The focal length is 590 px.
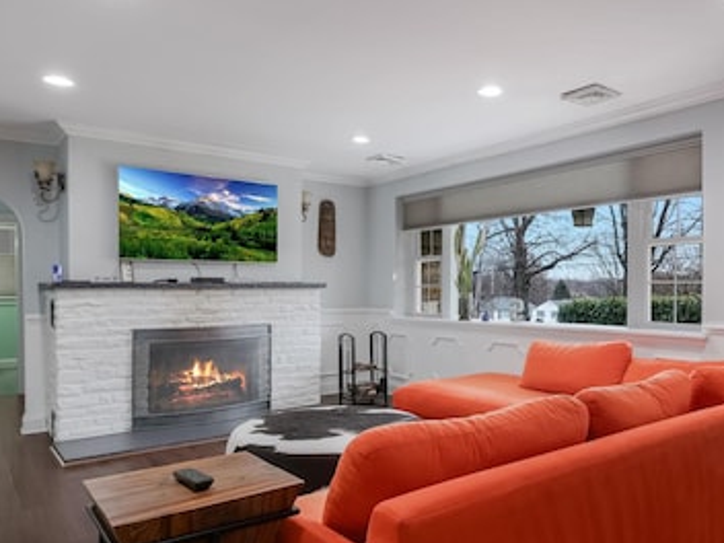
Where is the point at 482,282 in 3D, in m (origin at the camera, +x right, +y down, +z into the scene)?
(1.21, 0.11, 5.79)

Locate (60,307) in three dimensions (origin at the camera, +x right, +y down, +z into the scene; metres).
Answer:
(-2.17, 0.28, 4.93)

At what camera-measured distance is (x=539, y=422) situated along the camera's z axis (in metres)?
1.73

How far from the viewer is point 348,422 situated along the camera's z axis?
334 centimetres

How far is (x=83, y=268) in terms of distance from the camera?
17.1ft

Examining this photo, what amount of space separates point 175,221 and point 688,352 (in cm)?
427

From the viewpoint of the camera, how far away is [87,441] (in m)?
4.86

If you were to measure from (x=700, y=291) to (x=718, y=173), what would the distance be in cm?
82

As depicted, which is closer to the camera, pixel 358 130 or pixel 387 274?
pixel 358 130

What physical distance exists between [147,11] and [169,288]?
8.83ft

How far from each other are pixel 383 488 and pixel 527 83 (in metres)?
2.91

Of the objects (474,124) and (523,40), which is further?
(474,124)

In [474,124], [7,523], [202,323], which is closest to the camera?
[7,523]

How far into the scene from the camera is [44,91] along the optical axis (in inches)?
170

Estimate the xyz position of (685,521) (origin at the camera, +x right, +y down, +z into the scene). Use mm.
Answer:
(1105, 857, 1836)

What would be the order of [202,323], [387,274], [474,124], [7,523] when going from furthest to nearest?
[387,274], [202,323], [474,124], [7,523]

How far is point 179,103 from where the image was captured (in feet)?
14.5

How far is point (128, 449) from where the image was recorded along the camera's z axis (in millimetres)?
4742

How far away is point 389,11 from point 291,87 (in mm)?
1285

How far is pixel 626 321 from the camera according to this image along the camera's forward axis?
4.24 metres

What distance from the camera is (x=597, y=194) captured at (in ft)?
14.2

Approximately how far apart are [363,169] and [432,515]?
538cm

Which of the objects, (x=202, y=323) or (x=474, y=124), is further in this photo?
(x=202, y=323)
